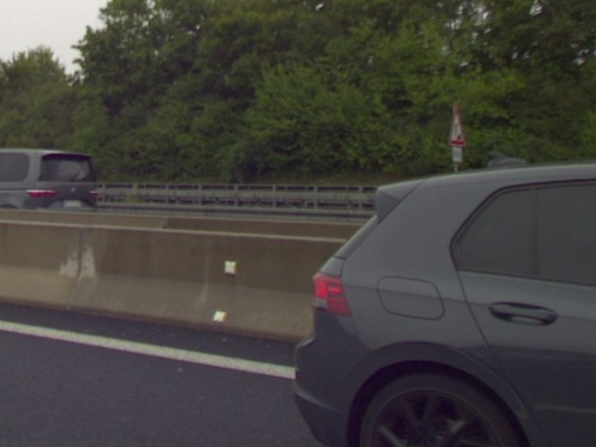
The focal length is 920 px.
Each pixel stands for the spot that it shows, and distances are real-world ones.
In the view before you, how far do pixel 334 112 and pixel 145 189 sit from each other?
1302 inches

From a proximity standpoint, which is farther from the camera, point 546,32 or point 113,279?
point 546,32

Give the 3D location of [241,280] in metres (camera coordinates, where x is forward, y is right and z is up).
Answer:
(8.00, -0.49, -0.47)

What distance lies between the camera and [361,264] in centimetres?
399

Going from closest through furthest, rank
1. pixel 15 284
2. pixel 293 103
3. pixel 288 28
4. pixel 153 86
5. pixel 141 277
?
1. pixel 141 277
2. pixel 15 284
3. pixel 293 103
4. pixel 288 28
5. pixel 153 86

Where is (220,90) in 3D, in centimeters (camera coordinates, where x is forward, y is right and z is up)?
(5427, -450, 750)

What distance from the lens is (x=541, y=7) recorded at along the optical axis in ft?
158

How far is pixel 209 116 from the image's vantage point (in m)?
53.9

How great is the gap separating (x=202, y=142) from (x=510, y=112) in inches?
649

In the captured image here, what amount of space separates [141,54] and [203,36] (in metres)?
4.37

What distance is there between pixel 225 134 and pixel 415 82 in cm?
1176

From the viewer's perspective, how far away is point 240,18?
51.4 metres

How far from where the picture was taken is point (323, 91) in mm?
48782

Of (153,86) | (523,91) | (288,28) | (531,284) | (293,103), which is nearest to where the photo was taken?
(531,284)

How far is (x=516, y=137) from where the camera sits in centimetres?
4410

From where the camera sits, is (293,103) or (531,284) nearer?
(531,284)

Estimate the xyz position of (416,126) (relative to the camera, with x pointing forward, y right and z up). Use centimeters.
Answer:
(4668, 538, 457)

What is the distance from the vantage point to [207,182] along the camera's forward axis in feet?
15.2

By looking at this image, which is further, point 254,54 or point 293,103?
point 254,54

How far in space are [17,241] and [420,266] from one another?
20.5 ft

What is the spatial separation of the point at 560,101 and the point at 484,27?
18.2ft

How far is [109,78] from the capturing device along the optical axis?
60172 mm

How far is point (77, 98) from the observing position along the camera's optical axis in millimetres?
60660
